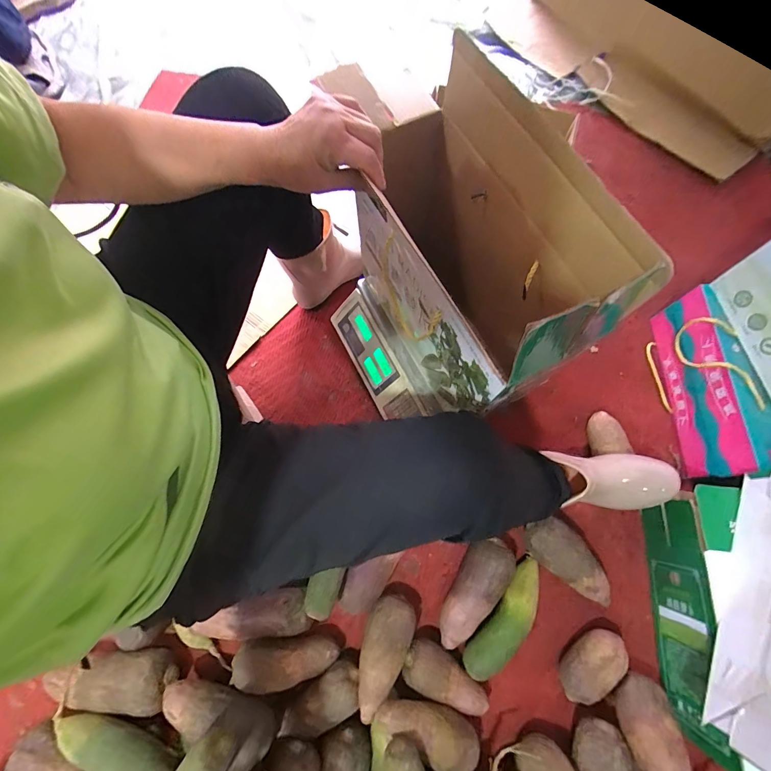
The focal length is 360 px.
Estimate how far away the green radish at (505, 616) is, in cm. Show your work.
Edges: (538, 565), (468, 675)
True size: about 21.0 cm
Apparent size = sqrt((538 - 468)^2 + (675 - 565)^2) = 130 px
Distance from the camera = focal length * true size / apparent size = 360 * 21.0 / 130 = 58.2 cm
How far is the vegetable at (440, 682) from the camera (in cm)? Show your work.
Edges: (406, 655), (488, 709)
True size: about 15.2 cm
Apparent size = sqrt((488 - 406)^2 + (709 - 655)^2) = 98 px
Distance from the camera = focal length * true size / apparent size = 360 * 15.2 / 98 = 55.8 cm
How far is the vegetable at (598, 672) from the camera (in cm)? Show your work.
Edges: (593, 629), (592, 705)
True size: about 11.9 cm
Apparent size = sqrt((593 - 592)^2 + (705 - 629)^2) = 76 px
Distance from the camera = focal length * true size / apparent size = 360 * 11.9 / 76 = 56.4 cm
